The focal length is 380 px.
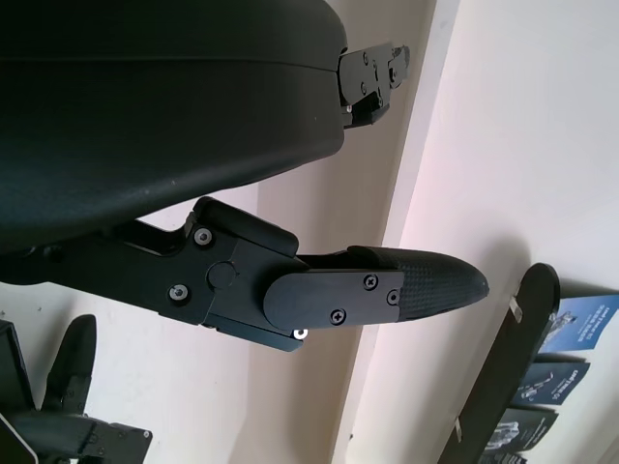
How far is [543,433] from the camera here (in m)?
0.335

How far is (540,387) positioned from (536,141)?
20.2 cm

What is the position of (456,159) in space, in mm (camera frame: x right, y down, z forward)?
(103, -48, 265)

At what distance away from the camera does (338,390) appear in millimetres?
356

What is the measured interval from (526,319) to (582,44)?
192 millimetres

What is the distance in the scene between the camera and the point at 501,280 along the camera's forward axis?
30.1 centimetres

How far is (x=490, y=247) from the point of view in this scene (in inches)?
11.41

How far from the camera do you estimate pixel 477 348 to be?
329 millimetres

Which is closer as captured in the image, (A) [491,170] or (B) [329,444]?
(A) [491,170]

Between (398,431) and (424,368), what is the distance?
8.5cm

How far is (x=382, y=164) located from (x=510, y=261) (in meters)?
0.129

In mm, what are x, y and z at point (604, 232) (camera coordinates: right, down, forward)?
(220, 3, 280)

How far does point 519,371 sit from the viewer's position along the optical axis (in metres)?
0.294

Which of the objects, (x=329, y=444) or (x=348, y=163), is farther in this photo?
(x=329, y=444)

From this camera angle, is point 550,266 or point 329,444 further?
point 329,444

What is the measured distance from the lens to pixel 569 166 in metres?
0.262

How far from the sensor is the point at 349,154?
0.271 m

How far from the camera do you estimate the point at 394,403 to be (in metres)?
0.360

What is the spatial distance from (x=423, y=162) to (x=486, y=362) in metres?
0.191

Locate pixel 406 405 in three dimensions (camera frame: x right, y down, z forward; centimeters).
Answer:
(9.3, 17.0, 36.0)

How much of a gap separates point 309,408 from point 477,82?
32.4cm
